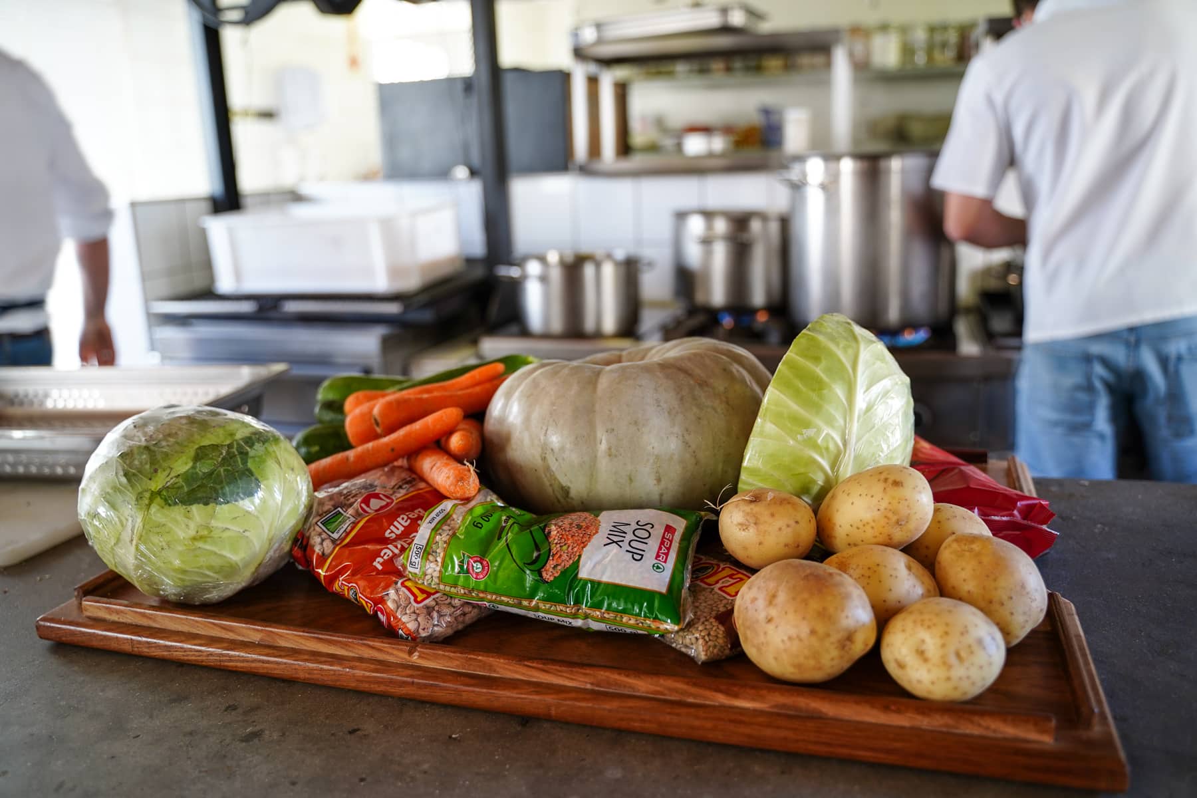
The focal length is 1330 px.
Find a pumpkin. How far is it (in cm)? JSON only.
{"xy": [625, 428], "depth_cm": 103.8}
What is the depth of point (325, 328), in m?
2.270
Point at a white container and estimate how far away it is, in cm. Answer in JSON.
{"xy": [334, 248], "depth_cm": 232.3}
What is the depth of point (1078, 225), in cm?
162.2
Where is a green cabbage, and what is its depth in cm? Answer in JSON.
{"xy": [194, 503], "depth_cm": 95.7}
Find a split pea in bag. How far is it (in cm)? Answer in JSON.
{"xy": [562, 562], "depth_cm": 94.3}
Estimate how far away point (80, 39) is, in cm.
281.0
